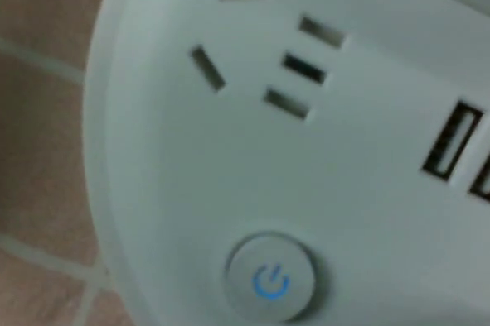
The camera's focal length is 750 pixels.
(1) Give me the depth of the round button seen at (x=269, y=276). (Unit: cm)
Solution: 12.6 cm.
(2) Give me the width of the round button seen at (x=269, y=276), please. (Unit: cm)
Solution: 1.5 cm.
